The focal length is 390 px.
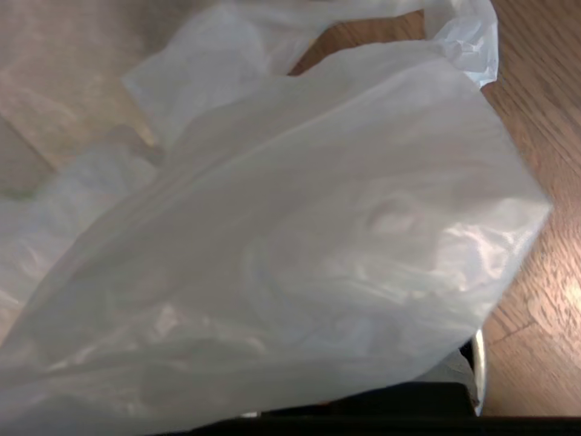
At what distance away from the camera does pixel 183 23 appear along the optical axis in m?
0.480

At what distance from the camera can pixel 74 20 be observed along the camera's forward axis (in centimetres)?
54.3

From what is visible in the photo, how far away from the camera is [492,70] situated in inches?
15.06

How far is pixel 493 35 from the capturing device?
14.65 inches

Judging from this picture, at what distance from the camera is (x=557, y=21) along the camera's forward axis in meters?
0.355

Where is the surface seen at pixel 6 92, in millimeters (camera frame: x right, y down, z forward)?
(-436, -192, 617)

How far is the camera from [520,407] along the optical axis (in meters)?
0.517

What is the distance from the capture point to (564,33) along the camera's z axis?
0.355 meters

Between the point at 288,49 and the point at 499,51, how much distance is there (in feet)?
0.728

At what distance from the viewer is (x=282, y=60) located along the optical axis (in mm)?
441

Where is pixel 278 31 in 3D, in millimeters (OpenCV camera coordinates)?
(-13, -209, 438)

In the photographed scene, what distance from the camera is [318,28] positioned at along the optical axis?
0.437 metres

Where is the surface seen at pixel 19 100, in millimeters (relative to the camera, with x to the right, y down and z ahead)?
(-413, -179, 613)

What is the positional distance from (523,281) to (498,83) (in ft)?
0.749

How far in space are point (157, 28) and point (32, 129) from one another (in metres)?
0.277
